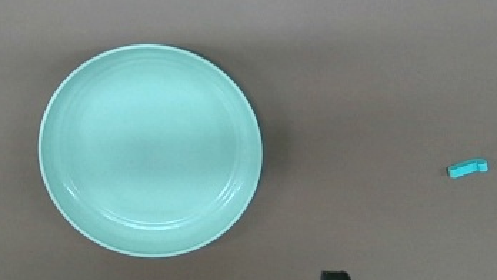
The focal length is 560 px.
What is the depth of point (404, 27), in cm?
48.7
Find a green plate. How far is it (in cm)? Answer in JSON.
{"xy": [149, 133], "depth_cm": 51.0}
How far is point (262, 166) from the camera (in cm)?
51.6
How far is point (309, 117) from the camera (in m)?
0.506
